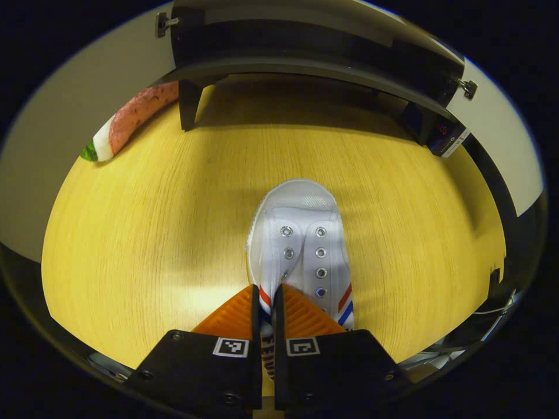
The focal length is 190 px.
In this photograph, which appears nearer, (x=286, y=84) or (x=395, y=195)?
(x=395, y=195)

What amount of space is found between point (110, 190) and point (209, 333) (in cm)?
23.7

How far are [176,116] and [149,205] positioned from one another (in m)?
0.194

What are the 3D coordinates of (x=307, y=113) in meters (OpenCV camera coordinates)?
(0.050, -0.181, 0.271)

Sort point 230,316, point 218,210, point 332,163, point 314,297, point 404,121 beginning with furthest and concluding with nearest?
point 404,121 → point 332,163 → point 218,210 → point 314,297 → point 230,316

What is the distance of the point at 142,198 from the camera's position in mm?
173

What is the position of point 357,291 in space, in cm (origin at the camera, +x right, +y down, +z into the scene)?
(7.8, 9.0, 15.5)

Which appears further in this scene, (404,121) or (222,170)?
(404,121)

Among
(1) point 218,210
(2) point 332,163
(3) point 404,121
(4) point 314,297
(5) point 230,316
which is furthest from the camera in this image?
(3) point 404,121

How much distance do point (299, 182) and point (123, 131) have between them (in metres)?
0.277

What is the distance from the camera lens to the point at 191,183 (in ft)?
0.624

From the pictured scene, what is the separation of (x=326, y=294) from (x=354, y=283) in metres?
0.054

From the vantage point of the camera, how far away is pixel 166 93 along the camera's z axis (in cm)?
21.9

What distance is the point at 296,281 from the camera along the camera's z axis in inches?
4.93

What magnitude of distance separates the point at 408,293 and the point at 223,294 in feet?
0.660

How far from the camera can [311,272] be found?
0.422ft

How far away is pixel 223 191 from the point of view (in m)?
0.190

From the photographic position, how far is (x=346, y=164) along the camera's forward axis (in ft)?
0.747

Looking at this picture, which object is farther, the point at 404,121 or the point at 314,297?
the point at 404,121

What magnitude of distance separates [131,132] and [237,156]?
0.651 feet

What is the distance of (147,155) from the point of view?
0.204m

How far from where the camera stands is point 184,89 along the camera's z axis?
0.545ft

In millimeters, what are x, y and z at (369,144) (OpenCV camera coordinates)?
(145, -118, 256)
